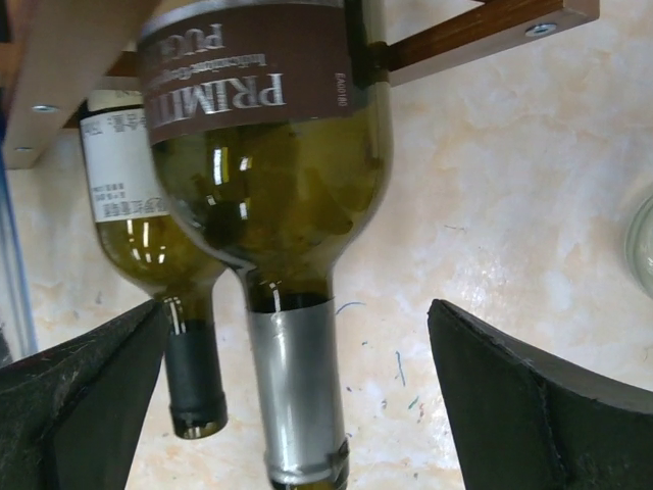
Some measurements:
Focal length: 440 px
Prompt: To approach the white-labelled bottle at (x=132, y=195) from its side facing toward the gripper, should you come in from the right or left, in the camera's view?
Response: Right

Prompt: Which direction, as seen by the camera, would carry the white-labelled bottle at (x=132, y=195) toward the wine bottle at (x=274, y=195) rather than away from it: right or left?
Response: Right

